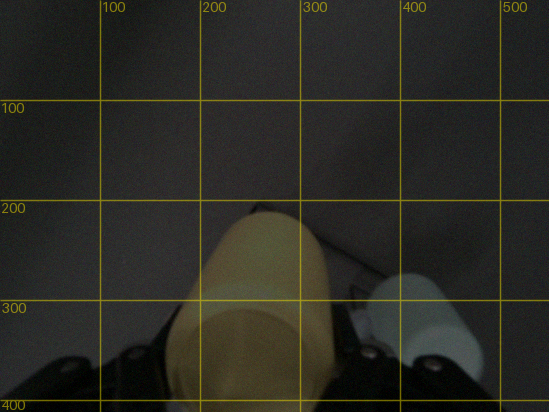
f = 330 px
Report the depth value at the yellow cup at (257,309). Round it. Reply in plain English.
11 cm.
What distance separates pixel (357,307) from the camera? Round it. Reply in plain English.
39 cm or so.
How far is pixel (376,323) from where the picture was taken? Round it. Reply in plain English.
Looks like 28 cm.
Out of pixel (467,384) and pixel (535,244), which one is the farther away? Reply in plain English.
Pixel (535,244) is further.
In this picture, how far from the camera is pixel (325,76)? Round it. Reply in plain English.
Pixel (325,76) sits about 35 cm away.
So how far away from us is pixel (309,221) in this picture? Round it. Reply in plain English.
38 cm from the camera.
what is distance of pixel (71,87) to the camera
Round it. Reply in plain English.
37 cm or so.
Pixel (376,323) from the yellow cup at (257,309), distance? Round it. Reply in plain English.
Looks like 20 cm.
